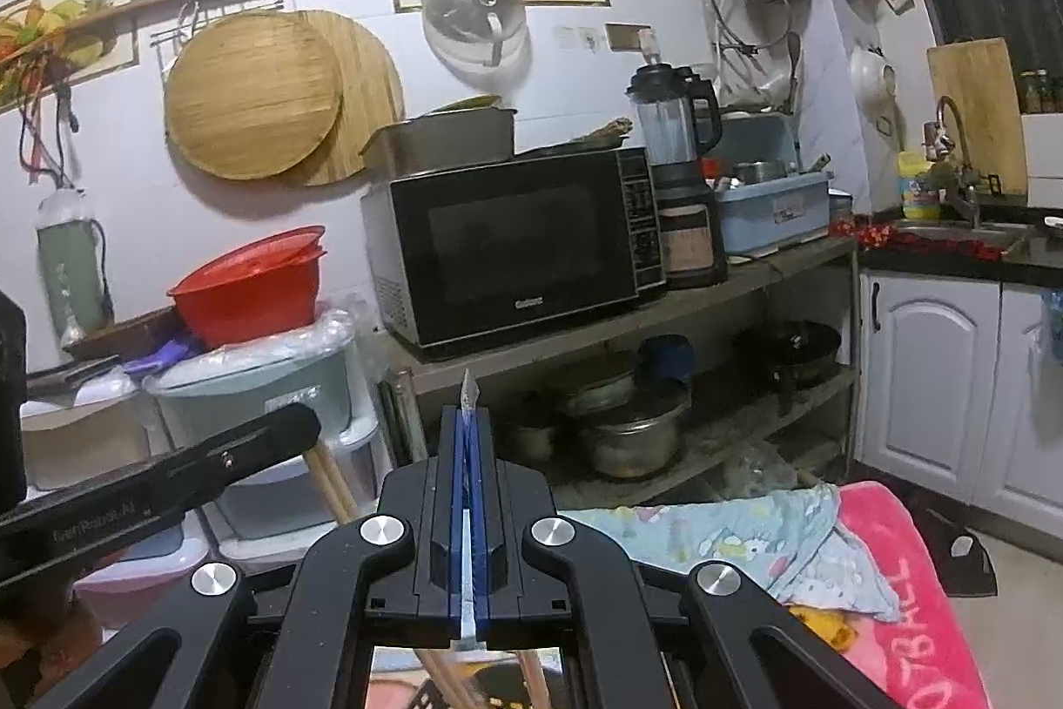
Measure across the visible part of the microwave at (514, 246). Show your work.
Real size ≈ 27.7 cm
Edge pixels: (501, 162), (528, 334)
Apparent size = sqrt((528 - 501)^2 + (334 - 162)^2) = 174 px
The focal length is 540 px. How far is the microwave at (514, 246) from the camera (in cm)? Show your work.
Distance = focal length * real size / apparent size = 540 * 27.7 / 174 = 86.0 cm
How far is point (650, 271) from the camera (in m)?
0.915
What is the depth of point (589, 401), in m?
1.017
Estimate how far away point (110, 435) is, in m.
0.714
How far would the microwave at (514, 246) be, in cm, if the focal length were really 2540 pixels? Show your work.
Distance = focal length * real size / apparent size = 2540 * 27.7 / 174 = 404.4 cm
